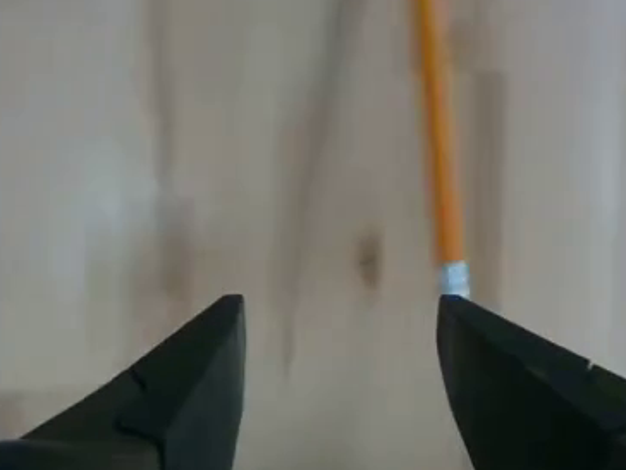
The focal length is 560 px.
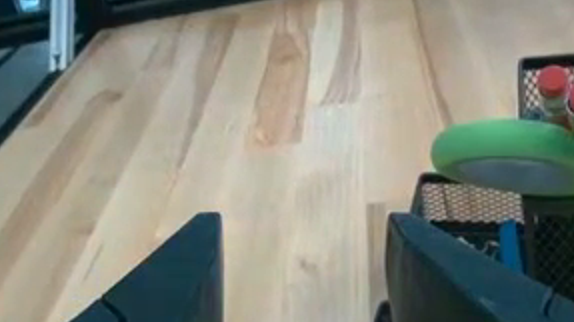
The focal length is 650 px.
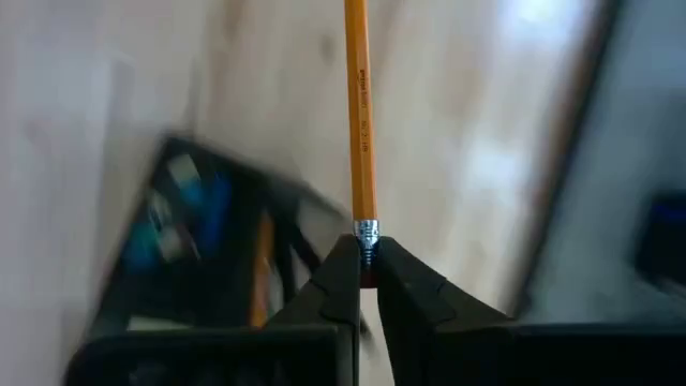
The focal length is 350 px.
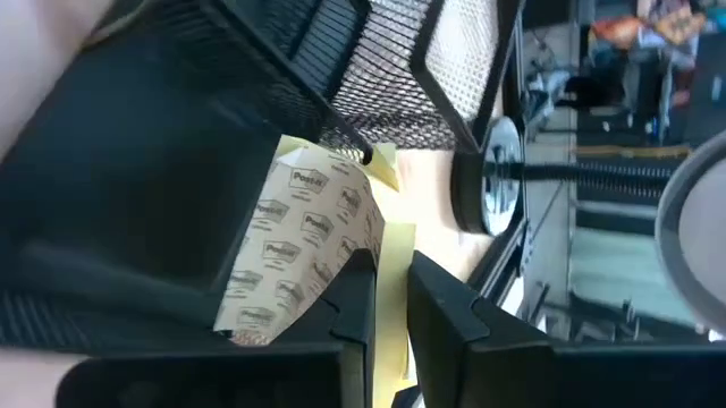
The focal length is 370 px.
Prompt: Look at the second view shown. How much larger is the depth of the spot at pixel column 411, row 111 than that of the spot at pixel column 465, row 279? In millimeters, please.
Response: 369 millimeters

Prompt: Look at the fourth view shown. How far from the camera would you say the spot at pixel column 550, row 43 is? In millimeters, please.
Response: 2772 millimeters

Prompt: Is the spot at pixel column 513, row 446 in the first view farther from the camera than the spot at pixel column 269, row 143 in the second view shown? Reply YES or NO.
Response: NO

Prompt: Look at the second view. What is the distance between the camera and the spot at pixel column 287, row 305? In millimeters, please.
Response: 326 millimeters

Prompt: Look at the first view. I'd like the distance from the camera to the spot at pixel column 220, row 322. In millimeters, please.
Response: 90 millimeters

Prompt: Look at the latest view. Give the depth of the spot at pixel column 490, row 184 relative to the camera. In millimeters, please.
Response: 354 millimeters

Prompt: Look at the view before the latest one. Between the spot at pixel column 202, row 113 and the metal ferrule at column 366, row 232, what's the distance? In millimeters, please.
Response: 164 millimeters

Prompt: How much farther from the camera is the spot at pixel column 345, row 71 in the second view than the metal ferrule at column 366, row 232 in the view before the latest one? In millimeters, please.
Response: 426 millimeters

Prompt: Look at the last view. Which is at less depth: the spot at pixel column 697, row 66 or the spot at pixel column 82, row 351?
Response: the spot at pixel column 82, row 351

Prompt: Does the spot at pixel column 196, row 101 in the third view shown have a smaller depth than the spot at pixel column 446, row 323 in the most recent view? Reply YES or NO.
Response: NO

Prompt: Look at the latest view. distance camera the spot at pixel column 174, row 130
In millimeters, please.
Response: 146 millimeters

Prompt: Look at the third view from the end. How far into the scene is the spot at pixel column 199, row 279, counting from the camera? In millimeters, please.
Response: 80 millimeters

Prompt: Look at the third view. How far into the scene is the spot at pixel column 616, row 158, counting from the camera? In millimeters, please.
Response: 395 millimeters

